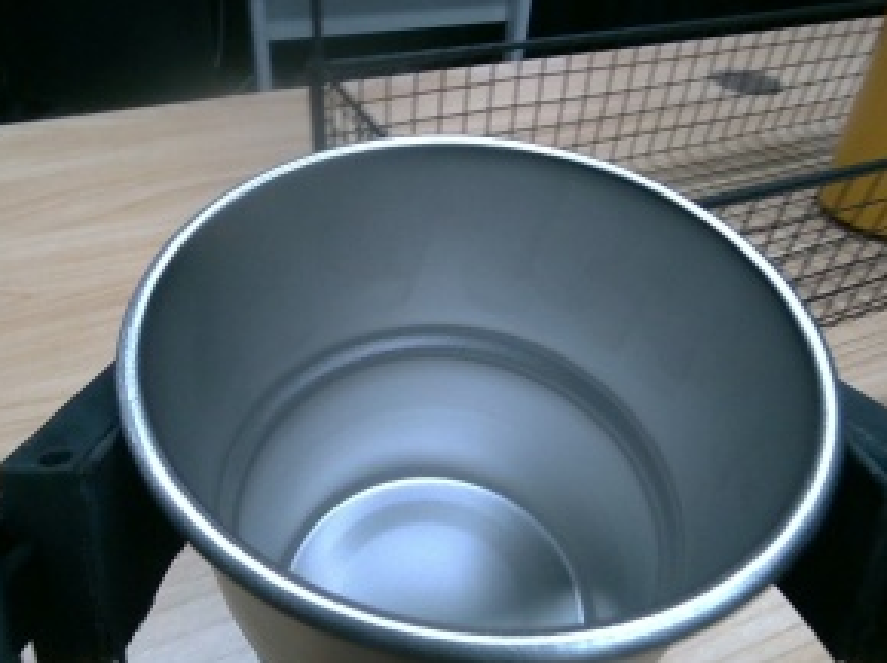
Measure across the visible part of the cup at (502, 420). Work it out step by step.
Real span ~ 6.6 cm
Opposite edges: (120, 420), (839, 420)
Span in the image = 839 - 120 = 719 px
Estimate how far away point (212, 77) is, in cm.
148.5
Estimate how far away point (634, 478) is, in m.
0.10
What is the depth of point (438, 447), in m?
0.12
